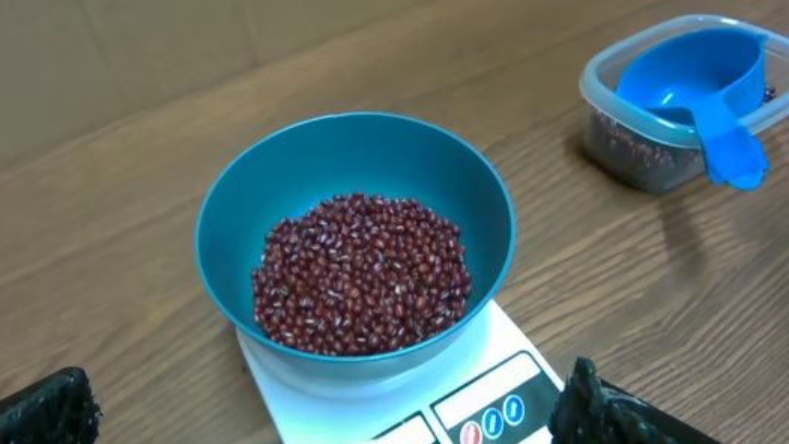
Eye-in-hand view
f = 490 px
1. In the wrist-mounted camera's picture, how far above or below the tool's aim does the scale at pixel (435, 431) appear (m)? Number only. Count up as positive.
-0.143
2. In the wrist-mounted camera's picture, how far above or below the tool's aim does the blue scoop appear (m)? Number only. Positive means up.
0.007
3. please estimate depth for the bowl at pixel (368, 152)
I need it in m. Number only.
0.324
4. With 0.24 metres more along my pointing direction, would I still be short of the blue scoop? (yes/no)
yes
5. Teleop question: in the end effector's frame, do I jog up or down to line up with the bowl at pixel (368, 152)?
down
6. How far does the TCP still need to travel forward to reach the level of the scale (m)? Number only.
0.116
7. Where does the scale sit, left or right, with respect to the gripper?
right
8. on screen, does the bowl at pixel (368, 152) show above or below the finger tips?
above
